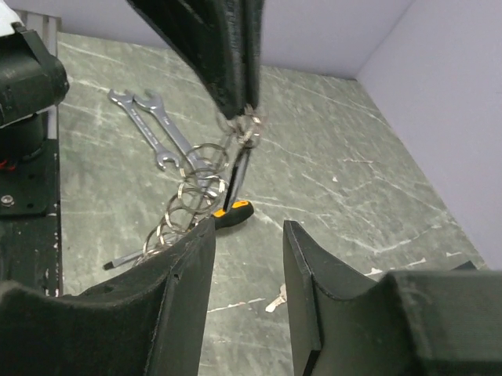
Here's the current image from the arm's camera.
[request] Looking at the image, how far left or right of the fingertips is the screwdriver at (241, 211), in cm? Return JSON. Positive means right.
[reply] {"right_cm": -2.4}
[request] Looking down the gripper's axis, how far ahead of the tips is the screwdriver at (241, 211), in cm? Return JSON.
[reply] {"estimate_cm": 18.6}
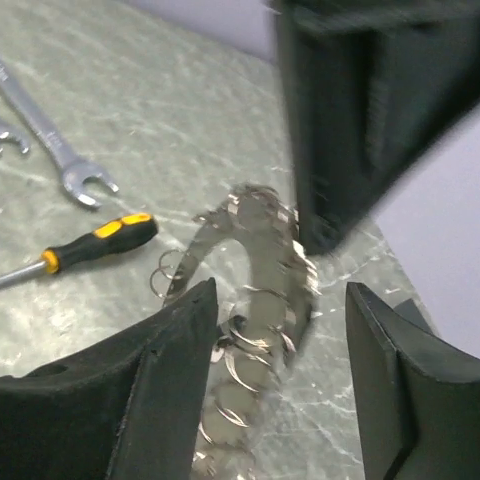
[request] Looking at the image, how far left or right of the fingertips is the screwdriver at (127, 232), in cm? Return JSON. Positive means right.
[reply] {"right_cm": -14.0}
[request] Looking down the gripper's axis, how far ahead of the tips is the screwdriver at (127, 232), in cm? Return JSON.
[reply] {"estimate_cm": 15.7}
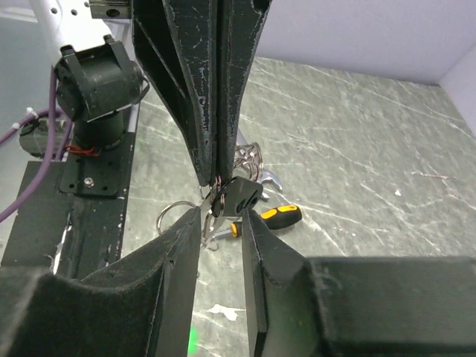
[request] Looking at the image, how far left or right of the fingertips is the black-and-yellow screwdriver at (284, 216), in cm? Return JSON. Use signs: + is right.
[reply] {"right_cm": 7.2}
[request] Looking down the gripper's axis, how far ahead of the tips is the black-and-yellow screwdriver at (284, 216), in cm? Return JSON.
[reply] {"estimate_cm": 15.7}
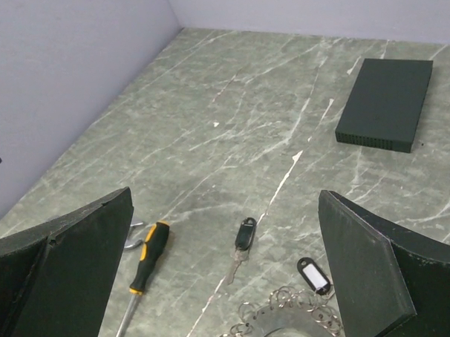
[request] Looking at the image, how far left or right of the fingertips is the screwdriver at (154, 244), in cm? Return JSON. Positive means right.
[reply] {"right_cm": -11.1}
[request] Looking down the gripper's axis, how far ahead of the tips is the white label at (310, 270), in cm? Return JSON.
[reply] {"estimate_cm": 6.0}
